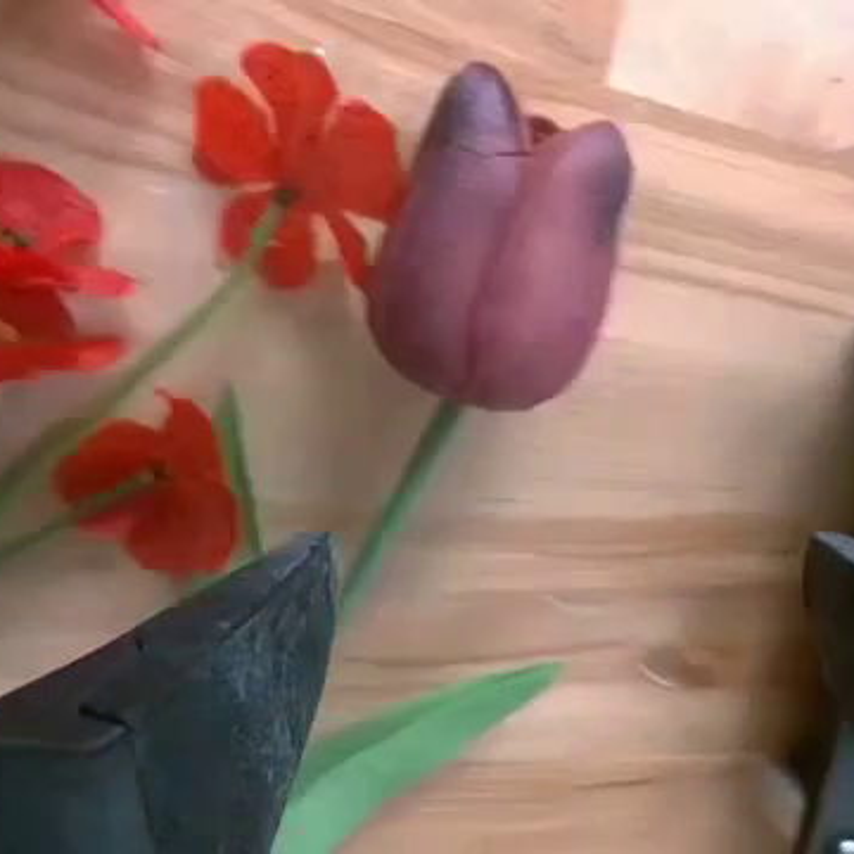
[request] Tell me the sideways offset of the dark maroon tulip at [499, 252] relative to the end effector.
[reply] 1.2 cm left.
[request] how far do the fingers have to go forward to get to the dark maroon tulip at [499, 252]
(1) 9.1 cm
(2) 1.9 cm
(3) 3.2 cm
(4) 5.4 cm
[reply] 2
